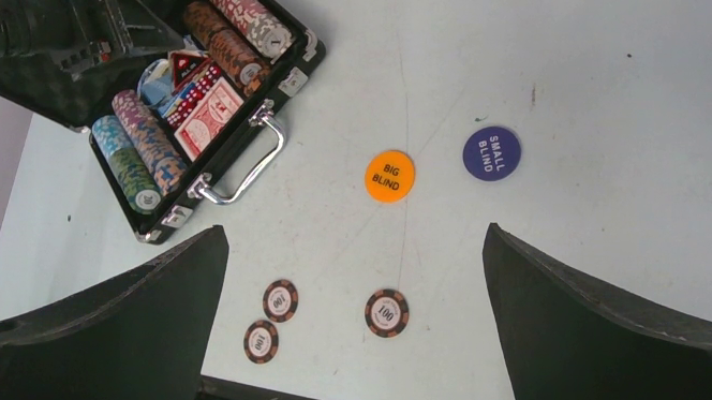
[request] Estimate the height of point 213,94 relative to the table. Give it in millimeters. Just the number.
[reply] 26
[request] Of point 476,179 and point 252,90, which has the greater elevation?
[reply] point 252,90
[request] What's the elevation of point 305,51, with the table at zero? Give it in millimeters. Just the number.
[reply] 34
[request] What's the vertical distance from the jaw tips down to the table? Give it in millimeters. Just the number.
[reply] 247
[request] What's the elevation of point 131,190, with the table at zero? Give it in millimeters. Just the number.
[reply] 41
